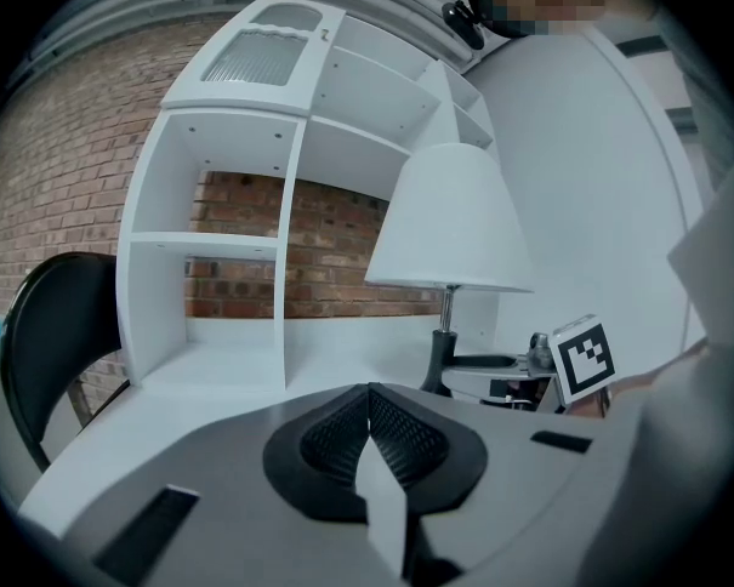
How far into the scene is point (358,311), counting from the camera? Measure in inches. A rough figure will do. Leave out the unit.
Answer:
26
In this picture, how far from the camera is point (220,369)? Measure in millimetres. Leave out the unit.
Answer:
289
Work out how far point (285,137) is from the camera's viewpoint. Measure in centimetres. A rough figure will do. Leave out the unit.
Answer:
28
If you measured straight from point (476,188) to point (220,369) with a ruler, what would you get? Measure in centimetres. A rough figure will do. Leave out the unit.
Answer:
49
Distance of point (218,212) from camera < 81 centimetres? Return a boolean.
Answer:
True
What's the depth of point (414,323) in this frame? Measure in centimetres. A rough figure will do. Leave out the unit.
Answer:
70
